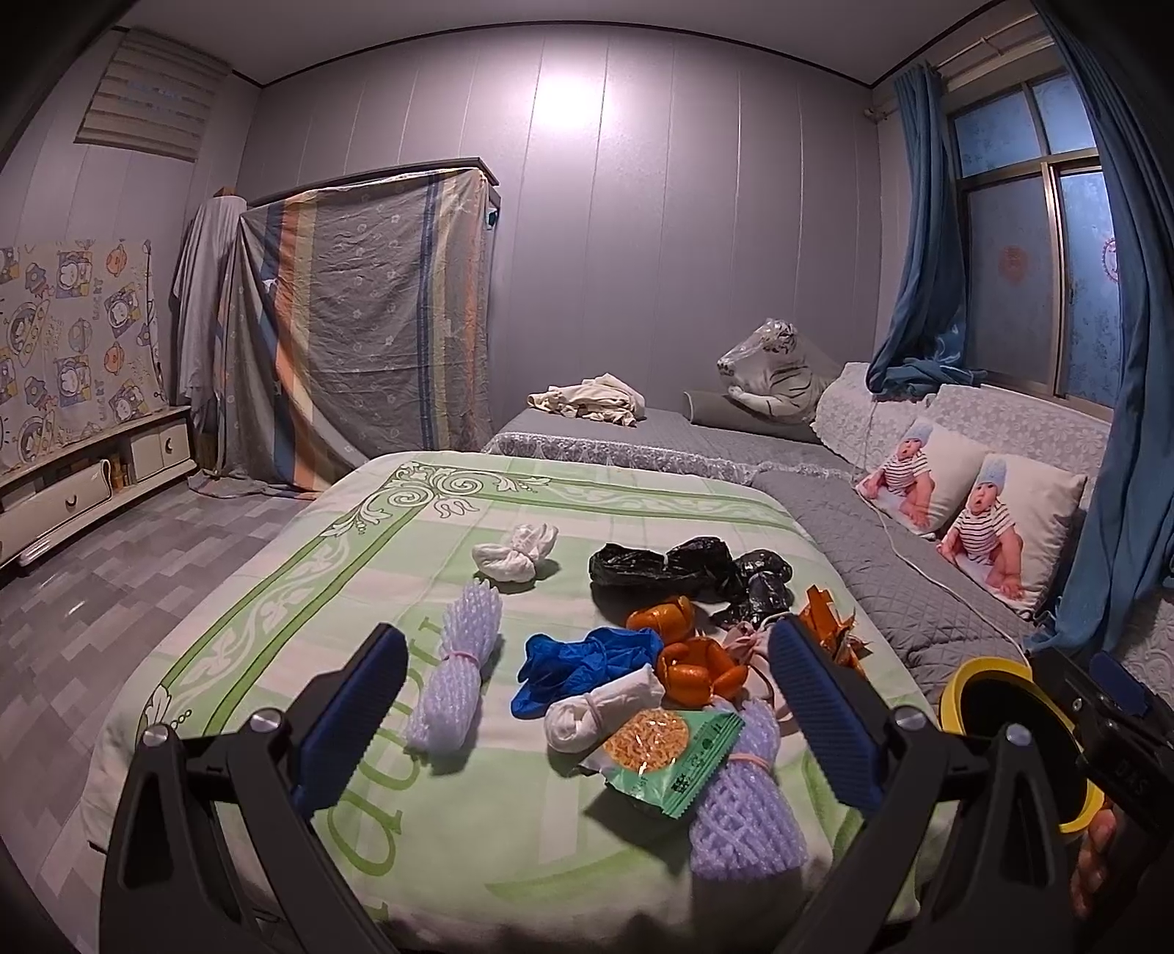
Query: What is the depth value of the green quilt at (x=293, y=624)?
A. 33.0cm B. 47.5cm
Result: A. 33.0cm
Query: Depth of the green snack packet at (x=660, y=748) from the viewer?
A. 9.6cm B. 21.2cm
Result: B. 21.2cm
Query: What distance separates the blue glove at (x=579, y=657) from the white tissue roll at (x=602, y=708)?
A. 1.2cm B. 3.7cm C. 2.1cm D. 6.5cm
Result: D. 6.5cm
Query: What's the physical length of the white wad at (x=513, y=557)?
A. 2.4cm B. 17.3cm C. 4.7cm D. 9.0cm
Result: D. 9.0cm
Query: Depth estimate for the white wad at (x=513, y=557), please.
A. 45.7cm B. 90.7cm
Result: A. 45.7cm
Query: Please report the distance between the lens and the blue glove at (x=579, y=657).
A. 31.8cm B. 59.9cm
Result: A. 31.8cm
